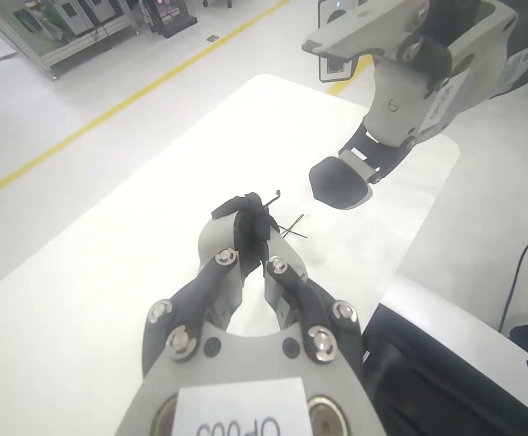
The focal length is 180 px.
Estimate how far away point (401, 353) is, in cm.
54.2
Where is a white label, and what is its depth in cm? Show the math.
Position in the image: (241, 408)
Edges: (175, 406), (305, 406)
Size in pixels = 305 - 175 = 130 px
Real size ≈ 3.3 cm
Distance from the camera = focal length * real size / size in pixels = 180 * 3.3 / 130 = 4.6 cm
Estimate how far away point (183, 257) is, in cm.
36.9
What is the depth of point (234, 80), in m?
1.74
